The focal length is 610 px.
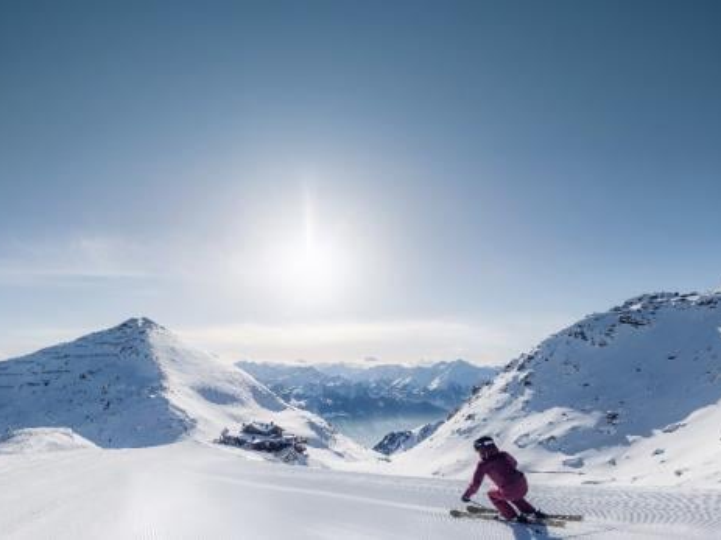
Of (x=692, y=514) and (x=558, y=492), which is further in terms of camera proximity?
(x=558, y=492)

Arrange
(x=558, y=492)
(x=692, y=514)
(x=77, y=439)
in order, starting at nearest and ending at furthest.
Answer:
(x=692, y=514), (x=558, y=492), (x=77, y=439)

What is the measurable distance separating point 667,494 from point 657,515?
260 centimetres

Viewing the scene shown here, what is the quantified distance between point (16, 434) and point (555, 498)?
78.3 m

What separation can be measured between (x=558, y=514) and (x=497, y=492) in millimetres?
1451

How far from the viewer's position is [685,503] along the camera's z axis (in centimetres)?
1163

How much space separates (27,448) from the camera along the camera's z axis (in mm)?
50611

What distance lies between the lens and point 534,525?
426 inches

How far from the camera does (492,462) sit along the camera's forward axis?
11409 millimetres

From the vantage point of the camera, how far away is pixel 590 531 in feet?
32.7

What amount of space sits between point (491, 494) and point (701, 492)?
4974 mm

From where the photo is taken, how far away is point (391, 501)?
13619 mm

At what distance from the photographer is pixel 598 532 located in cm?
981

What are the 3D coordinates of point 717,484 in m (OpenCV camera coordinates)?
(15.22, 9.18, 25.79)

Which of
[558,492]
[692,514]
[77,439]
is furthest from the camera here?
[77,439]

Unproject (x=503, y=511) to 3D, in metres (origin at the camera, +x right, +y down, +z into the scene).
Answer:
(2.66, 4.48, 11.22)

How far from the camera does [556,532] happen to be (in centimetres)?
1012

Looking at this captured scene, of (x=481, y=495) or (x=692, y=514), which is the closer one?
(x=692, y=514)

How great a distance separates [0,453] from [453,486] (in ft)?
137

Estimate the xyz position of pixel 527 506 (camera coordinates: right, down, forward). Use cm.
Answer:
(307, 437, 1116)

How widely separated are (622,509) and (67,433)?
82.6m

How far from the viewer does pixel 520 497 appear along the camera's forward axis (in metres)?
11.2
